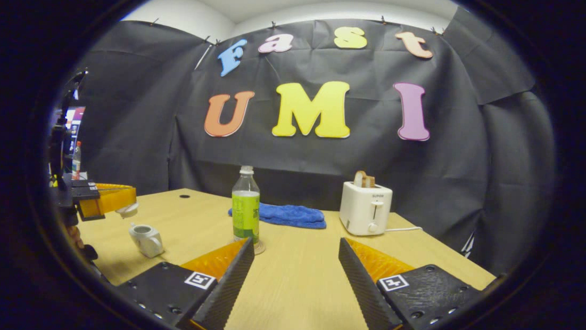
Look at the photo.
Operator: Pixel 435,209 — depth?
Robot: 506 mm
Operator: Give me the range from the camera to pixel 305,288.
Robot: 210 mm
Operator: pixel 339,295 vs pixel 255,167, which is further away
Robot: pixel 255,167
Operator: Find the depth of pixel 283,307.
Robot: 160 mm
Operator: Could you estimate how far pixel 321,204 is from the camera?
Robot: 700 mm
Operator: Estimate the distance between the camera and pixel 280,143.
Robot: 758 mm
Operator: If you measured straight from pixel 339,295 to pixel 435,209 with a ruler, what would you get?
Robot: 592 mm
